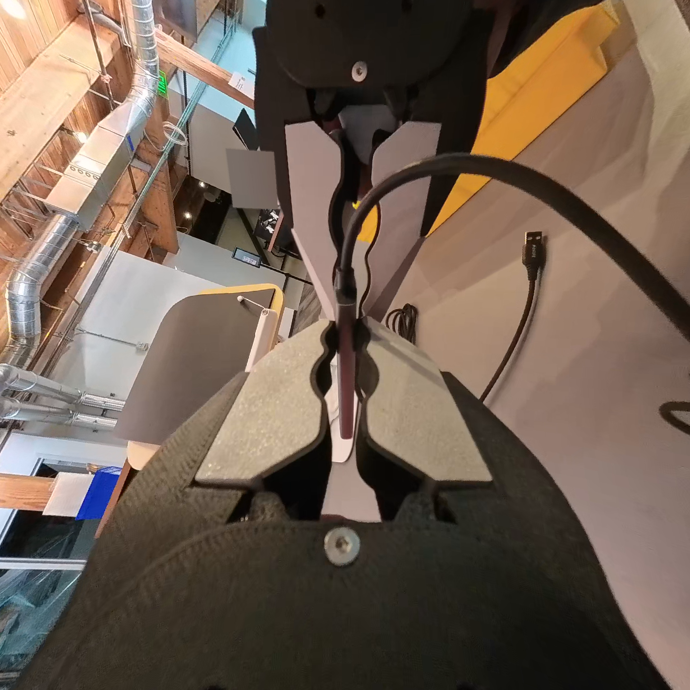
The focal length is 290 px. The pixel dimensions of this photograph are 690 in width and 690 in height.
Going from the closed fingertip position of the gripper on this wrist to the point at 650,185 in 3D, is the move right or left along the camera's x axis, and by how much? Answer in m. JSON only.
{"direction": "right", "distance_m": 0.193}

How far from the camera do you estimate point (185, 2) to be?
10.768 feet

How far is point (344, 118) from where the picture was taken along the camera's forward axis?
5.20 inches

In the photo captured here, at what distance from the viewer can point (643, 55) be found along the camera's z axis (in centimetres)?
21.0

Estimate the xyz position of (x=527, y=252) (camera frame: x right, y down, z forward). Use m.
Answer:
(0.151, -0.076, 0.240)

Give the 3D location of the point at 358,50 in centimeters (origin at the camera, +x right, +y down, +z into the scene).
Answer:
(0.5, -10.7, 10.5)

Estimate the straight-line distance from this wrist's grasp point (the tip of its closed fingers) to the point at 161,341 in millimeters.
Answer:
603

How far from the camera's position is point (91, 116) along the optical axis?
374.9 centimetres

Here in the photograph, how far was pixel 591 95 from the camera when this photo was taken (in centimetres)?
24.1

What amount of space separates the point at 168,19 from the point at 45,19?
4.309 ft

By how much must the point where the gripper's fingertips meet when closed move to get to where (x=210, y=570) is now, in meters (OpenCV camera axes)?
(-0.022, 0.046, -0.096)

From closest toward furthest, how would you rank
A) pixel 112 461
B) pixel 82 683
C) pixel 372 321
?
pixel 82 683, pixel 372 321, pixel 112 461

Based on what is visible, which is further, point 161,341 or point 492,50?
point 161,341

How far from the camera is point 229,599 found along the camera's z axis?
0.142 feet

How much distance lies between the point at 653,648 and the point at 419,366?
17.6 cm

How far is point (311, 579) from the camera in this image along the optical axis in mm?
45

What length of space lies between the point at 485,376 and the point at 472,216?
0.653 feet

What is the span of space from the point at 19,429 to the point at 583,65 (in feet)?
16.54

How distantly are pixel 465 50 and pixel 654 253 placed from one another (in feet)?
0.54

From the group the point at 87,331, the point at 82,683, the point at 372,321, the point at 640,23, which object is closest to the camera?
the point at 82,683

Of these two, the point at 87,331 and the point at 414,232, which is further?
the point at 87,331

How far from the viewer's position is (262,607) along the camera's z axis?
0.04 m

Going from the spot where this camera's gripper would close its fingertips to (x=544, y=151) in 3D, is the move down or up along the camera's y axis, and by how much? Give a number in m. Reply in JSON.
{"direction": "up", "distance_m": 0.170}

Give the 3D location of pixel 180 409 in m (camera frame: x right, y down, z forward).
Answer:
(-0.268, 0.105, 0.472)

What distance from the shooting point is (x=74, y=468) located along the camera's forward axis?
326.7 centimetres

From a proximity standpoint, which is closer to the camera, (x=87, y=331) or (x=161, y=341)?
(x=161, y=341)

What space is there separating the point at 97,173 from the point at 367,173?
4174mm
